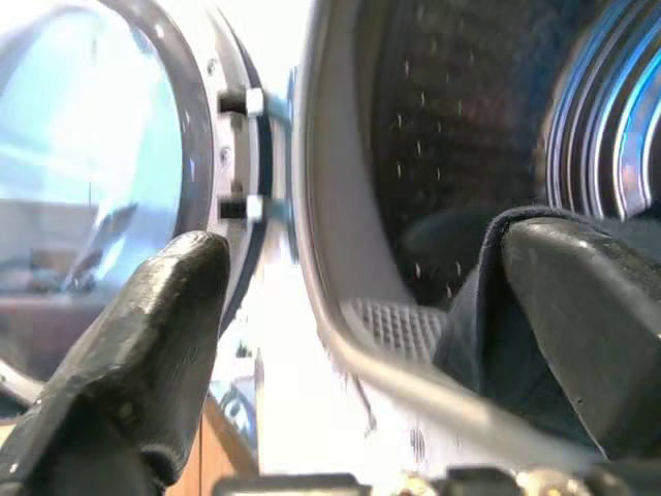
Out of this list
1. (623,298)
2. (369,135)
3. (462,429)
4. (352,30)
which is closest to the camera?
(623,298)

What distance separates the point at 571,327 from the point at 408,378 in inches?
6.31

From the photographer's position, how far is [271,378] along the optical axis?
0.32m

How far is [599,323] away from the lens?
0.07 meters

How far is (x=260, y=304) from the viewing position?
0.34 meters

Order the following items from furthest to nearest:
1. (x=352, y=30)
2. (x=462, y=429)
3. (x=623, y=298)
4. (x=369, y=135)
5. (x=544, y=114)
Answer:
(x=544, y=114), (x=369, y=135), (x=352, y=30), (x=462, y=429), (x=623, y=298)

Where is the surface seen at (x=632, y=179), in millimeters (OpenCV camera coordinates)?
(407, -87, 555)

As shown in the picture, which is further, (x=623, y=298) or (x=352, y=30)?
(x=352, y=30)

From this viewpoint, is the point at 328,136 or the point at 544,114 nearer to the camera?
the point at 328,136

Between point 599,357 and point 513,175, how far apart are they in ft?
1.94

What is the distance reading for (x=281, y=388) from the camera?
0.31 m

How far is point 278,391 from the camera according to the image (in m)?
0.31

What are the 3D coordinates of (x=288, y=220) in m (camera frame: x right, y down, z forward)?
(-0.035, -0.019, 0.340)

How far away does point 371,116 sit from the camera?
377mm

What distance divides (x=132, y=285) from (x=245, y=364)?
0.29 m

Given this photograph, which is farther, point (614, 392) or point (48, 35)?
point (48, 35)

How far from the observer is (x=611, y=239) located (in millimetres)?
72

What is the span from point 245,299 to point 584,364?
11.97 inches

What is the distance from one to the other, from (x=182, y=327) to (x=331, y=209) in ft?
0.91

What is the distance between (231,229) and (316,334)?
0.10 metres

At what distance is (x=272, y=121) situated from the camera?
33.4 centimetres

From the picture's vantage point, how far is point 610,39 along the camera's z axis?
54.7cm

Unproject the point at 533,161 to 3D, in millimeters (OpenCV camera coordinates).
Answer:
(300, -122, 612)
